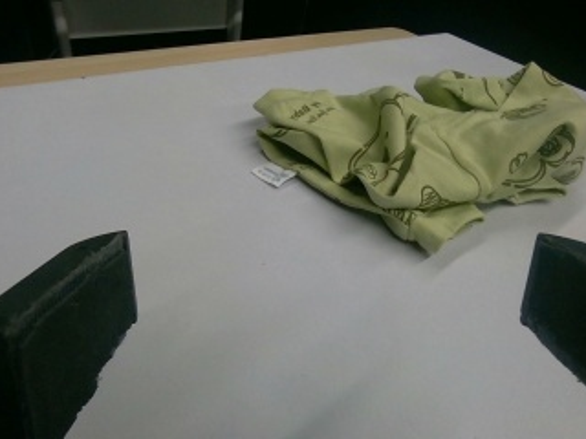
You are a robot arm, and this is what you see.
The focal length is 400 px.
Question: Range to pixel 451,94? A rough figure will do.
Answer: 36 cm

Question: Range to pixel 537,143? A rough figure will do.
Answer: 26 cm

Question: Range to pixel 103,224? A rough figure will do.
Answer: 22 cm

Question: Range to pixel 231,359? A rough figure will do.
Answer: 17 cm

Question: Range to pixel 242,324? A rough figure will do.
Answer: 19 cm

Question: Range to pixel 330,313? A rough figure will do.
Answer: 20 cm

